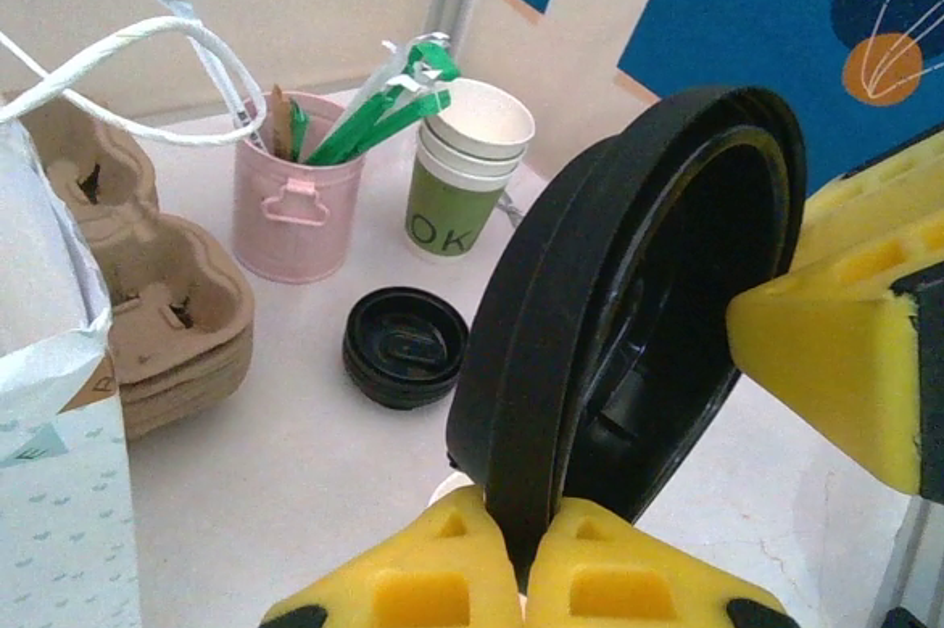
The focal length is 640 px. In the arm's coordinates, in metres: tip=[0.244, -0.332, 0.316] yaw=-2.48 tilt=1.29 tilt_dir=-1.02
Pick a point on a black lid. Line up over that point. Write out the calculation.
Black lid: pixel (406, 337)
Where the gripper would land: (527, 535)
Offset right in the picture ≈ 0.005 m (as if seen from straight overhead; perspective puts the point's pixel left of the landing spot)
Offset up in the picture ≈ 0.284 m
Picture right, in the arm's axes = (cos(yaw), sin(yaw)) = (cos(-2.48), sin(-2.48)) = (-0.789, -0.614)
Picture up, in the arm's axes = (-sin(yaw), cos(yaw)) = (0.614, -0.789)
Move = offset right × picture right + offset up × picture up = 0.005 × (-0.789, -0.614) + 0.284 × (0.614, -0.789) = (0.170, -0.227) m
New position = tip + move = (0.244, -0.332) + (0.170, -0.227) = (0.414, -0.559) m
Distance to move = √(0.170² + (-0.227)²) = 0.284 m
Lined up already (within 0.02 m)? 0.284 ≥ 0.02, so no
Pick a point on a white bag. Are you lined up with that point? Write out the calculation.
White bag: pixel (70, 586)
Where the gripper would land: (527, 535)
Offset right in the picture ≈ -0.095 m
Offset up in the picture ≈ 0.036 m (as if seen from straight overhead; perspective puts the point's pixel below the landing spot)
Picture right, in the arm's axes = (cos(yaw), sin(yaw)) = (cos(-2.48), sin(-2.48)) = (-0.789, -0.614)
Picture up, in the arm's axes = (-sin(yaw), cos(yaw)) = (0.614, -0.789)
Move = offset right × picture right + offset up × picture up = -0.095 × (-0.789, -0.614) + 0.036 × (0.614, -0.789) = (0.097, 0.030) m
New position = tip + move = (0.244, -0.332) + (0.097, 0.030) = (0.341, -0.302) m
Distance to move = √(0.097² + 0.030²) = 0.102 m
Lined up (within 0.02 m)? 0.102 ≥ 0.02, so no
